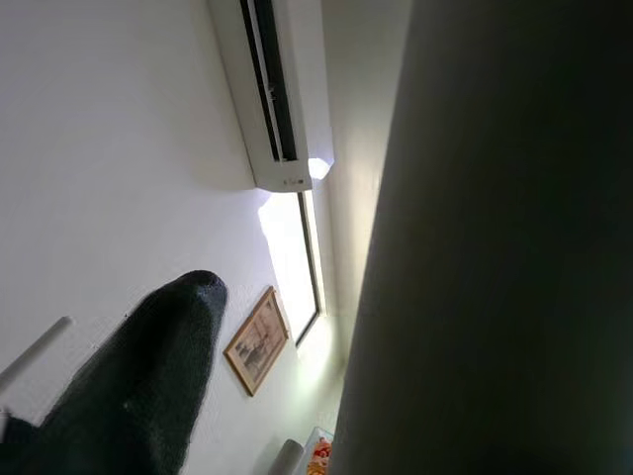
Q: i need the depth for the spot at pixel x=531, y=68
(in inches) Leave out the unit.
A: 2.4
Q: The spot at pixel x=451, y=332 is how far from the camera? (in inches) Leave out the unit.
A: 2.5
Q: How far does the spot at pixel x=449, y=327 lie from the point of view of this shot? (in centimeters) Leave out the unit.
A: 6.3
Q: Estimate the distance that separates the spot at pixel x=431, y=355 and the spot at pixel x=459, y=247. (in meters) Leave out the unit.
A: 0.018
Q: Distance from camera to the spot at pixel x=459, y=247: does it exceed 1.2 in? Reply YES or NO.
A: YES
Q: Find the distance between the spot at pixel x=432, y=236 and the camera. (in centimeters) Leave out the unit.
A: 6.4
